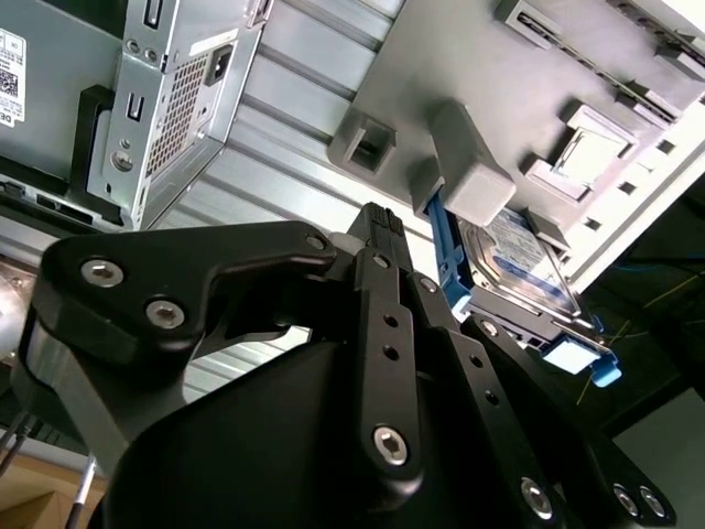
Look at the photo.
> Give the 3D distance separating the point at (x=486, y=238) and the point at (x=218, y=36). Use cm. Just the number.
19.5
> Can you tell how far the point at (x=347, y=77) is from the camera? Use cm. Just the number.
32.7
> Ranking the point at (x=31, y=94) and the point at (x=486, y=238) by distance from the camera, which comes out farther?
point at (x=486, y=238)
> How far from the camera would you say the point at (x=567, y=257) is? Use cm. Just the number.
40.3
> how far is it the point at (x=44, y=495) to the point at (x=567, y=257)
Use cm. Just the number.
113.7
